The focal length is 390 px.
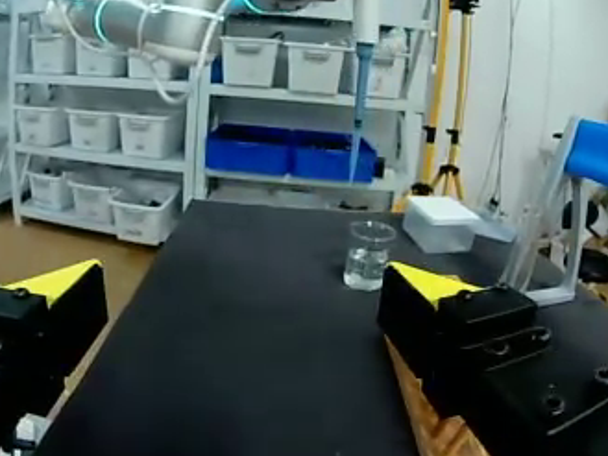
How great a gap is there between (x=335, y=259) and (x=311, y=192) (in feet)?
5.730

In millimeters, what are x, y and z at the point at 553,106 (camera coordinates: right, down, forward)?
(1965, -778, 2467)

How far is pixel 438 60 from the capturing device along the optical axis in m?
1.681

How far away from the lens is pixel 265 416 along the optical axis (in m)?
0.319

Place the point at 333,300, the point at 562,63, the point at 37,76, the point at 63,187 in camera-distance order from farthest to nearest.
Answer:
the point at 562,63 → the point at 63,187 → the point at 37,76 → the point at 333,300

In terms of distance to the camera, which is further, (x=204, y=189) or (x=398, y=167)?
(x=398, y=167)

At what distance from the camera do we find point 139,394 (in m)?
0.313

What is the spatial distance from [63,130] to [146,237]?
32.94 inches

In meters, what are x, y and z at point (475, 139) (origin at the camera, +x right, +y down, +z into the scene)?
(1.215, -0.548, 2.496)

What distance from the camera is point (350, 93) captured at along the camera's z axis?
186.2 cm

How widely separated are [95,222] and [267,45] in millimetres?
1372

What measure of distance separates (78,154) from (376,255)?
75.25 inches

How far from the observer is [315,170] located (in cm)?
189.1

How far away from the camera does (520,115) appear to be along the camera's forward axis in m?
2.468

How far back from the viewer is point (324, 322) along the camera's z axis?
0.469 m

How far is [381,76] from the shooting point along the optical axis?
1.756 m

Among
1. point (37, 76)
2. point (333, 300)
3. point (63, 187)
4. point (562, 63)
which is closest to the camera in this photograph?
point (333, 300)

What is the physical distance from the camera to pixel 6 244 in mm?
1758

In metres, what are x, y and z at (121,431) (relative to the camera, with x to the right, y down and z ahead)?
(-0.138, 0.179, 0.268)

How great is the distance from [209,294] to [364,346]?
0.207 meters

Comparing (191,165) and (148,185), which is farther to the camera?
(148,185)

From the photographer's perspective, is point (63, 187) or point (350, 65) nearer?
point (350, 65)

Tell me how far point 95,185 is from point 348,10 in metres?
1.730
